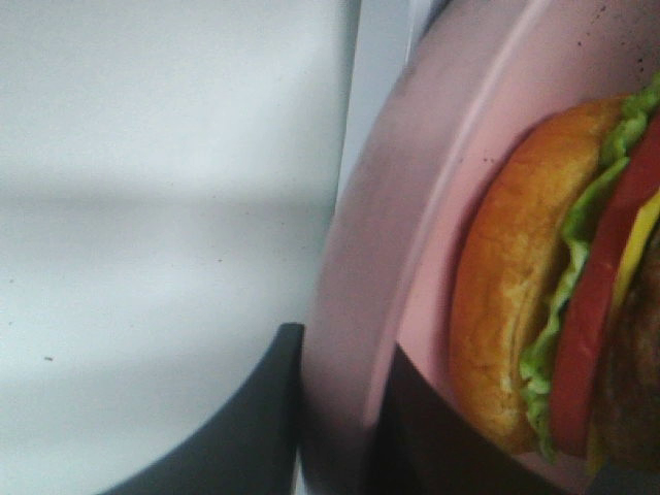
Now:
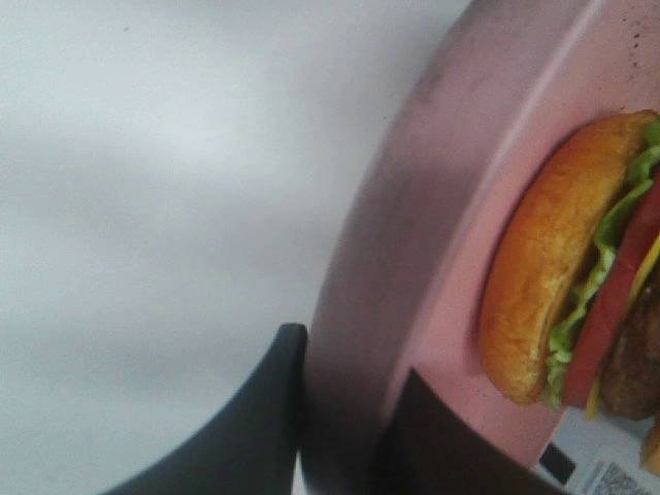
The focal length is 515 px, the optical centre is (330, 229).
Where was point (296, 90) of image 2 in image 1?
out of view
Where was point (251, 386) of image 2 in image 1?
on the gripper
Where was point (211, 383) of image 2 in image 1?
out of view
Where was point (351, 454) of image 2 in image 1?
moved
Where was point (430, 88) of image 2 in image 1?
moved
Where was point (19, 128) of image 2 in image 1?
out of view
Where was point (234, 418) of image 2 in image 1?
on the gripper
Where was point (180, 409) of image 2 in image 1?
out of view
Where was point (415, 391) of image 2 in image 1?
on the gripper
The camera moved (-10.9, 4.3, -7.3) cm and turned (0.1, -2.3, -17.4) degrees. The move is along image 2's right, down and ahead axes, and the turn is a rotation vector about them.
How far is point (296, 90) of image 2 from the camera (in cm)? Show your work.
Same point in image 1: out of view, so can't triangulate
Depth by eye ≈ 21.7 cm
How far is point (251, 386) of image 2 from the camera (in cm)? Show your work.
Same point in image 1: it moves with the camera, so can't triangulate
Depth by eye ≈ 8.8 cm
